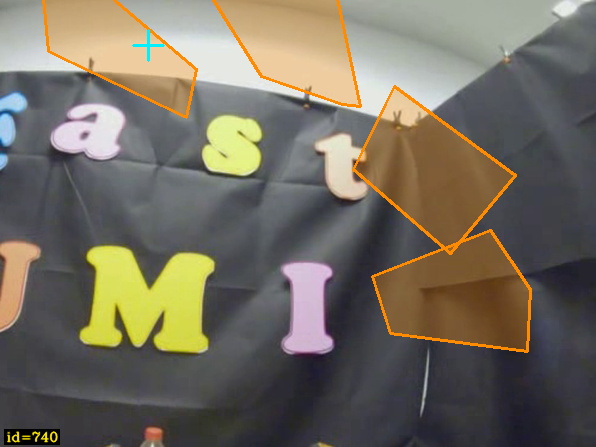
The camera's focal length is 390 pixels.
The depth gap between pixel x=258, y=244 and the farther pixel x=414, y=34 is 170.7 cm.
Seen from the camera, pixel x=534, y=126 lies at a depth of 99.6 cm.
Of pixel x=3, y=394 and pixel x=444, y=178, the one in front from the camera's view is pixel x=3, y=394.
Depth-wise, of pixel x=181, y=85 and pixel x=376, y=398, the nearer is pixel x=376, y=398.
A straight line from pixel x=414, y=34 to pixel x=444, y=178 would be 236.4 cm long.
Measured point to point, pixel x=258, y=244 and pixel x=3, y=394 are 89.0 cm apart.
